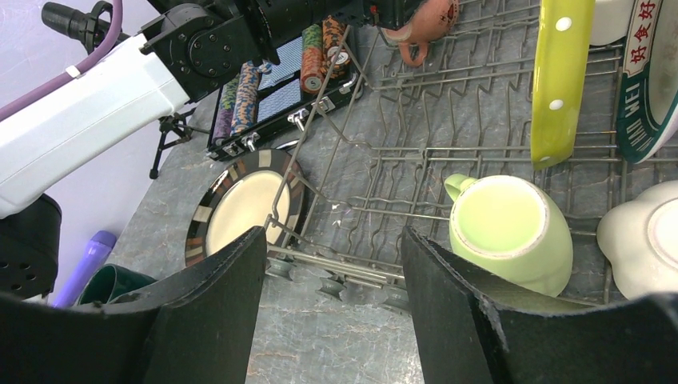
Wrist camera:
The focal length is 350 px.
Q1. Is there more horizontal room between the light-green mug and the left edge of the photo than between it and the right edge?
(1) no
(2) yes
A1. (2) yes

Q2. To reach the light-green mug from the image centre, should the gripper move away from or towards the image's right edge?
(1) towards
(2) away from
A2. (1) towards

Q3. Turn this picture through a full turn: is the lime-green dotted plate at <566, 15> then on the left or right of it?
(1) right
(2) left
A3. (1) right

